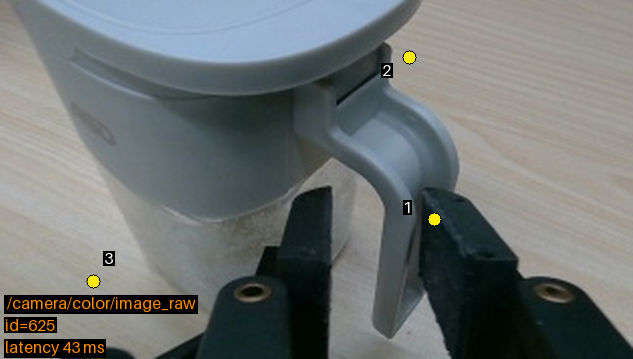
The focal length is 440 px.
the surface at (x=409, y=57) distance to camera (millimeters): 272
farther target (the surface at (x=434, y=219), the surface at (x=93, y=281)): surface at (x=93, y=281)
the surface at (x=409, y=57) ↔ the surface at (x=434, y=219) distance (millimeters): 204
